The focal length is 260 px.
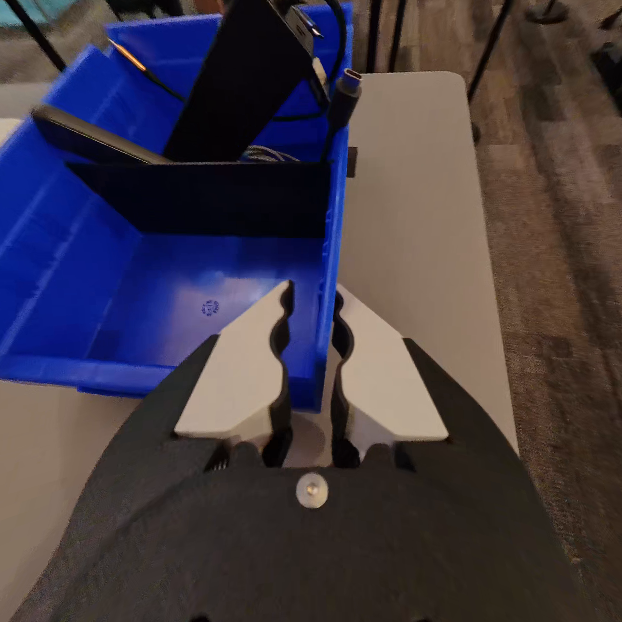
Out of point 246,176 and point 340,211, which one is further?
point 246,176

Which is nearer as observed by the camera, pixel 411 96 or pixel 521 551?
pixel 521 551

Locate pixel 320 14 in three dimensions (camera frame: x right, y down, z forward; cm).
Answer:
(0.7, -22.9, 20.1)

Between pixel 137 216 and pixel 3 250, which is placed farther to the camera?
pixel 137 216

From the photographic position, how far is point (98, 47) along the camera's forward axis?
2.147 m

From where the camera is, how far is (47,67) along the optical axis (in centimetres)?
208.0

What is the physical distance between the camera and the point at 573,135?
1.271m

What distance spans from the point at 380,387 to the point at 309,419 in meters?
0.116

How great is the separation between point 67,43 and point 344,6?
140.99 inches

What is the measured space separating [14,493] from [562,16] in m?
3.100

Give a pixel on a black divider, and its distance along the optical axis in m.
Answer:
[218,198], 0.200 m

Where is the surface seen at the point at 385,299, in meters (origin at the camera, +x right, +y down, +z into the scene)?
(0.060, -0.009, 0.209)

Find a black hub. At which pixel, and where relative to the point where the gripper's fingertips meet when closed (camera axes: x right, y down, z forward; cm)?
(245, 84), offset (-4.0, -12.2, 0.6)

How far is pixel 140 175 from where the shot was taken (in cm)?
18.7

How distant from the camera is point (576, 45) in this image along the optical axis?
156.8cm

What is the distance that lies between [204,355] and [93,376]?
4.22 inches

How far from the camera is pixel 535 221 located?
1.086 m

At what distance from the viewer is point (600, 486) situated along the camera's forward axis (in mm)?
716

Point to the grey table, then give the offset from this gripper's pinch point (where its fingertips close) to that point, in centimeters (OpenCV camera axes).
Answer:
(420, 235), offset (9.7, -5.2, 7.8)

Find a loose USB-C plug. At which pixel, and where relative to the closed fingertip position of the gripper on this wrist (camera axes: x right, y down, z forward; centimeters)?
(348,87), offset (1.7, -9.0, -3.0)

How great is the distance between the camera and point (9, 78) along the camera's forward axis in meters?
2.057

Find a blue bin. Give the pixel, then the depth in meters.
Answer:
[101,269], 0.222 meters
